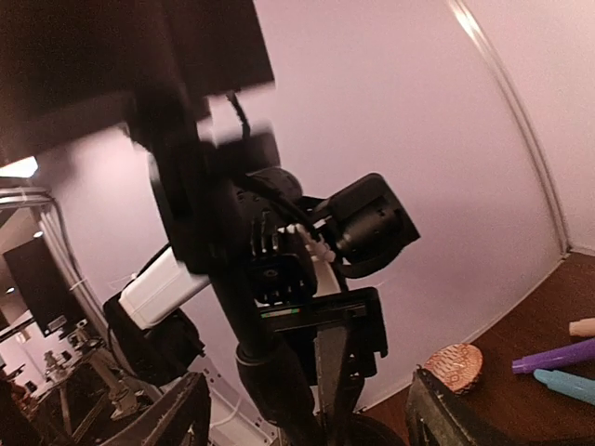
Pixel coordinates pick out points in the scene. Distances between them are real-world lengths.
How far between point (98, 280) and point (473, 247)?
794 millimetres

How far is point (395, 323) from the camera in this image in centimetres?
60.5

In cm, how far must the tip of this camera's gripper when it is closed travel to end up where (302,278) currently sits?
7.8

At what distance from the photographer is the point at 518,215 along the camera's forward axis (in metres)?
0.605

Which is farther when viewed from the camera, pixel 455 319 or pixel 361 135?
pixel 455 319

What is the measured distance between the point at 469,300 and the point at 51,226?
91.7 centimetres

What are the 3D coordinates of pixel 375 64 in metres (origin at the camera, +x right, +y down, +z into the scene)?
(0.142, -0.304, 0.552)

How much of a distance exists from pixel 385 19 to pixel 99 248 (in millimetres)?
749

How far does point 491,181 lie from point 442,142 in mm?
147

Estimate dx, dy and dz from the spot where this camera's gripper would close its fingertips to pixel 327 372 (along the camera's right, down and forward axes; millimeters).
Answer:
(13, 30, 70)

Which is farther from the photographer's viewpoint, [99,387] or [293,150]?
[99,387]

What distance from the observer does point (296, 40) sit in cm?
53.6

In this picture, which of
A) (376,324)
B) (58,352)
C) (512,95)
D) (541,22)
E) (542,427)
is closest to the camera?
(376,324)

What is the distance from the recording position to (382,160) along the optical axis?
572 mm

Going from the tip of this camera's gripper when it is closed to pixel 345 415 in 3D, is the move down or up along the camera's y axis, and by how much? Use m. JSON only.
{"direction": "down", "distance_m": 0.058}

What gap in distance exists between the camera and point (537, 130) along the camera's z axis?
556mm

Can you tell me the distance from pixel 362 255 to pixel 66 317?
2.239ft

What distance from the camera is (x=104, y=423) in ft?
7.446

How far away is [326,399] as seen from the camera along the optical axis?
0.152 meters

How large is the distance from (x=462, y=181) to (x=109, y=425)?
3543mm

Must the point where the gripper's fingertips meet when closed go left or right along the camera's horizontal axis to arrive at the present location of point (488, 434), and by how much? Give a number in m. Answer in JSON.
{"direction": "right", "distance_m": 0.040}

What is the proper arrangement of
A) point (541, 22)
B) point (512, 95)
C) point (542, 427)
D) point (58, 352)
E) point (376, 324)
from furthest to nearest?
1. point (58, 352)
2. point (512, 95)
3. point (541, 22)
4. point (542, 427)
5. point (376, 324)

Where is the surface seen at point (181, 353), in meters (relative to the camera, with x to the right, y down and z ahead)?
(-0.152, 0.167, 0.354)

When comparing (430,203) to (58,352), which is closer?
(430,203)

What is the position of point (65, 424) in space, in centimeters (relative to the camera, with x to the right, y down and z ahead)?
(-228.4, 196.1, 199.4)

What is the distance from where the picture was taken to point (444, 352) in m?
0.525

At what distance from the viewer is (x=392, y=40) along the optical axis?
54.9 cm
